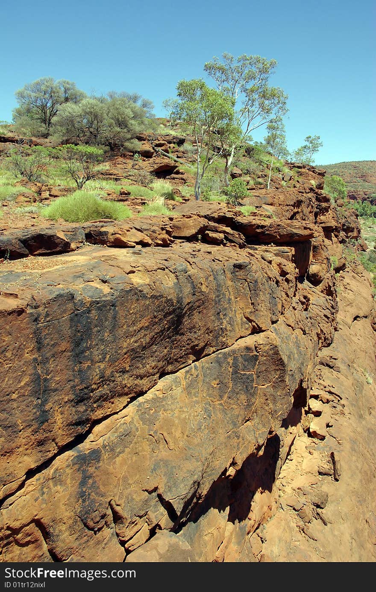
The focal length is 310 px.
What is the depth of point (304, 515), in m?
6.148
